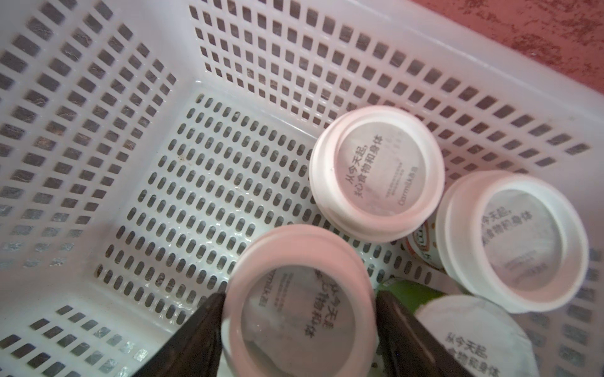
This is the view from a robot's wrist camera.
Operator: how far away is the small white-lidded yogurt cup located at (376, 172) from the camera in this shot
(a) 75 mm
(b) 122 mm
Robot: (b) 122 mm
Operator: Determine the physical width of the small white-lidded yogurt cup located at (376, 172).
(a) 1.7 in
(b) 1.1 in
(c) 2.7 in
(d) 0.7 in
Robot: (c) 2.7 in
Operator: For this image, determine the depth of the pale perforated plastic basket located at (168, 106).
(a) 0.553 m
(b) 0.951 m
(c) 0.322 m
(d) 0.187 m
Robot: (d) 0.187 m
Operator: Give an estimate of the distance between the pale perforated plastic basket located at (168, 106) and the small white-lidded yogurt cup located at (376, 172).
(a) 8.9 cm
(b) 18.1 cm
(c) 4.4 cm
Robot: (b) 18.1 cm
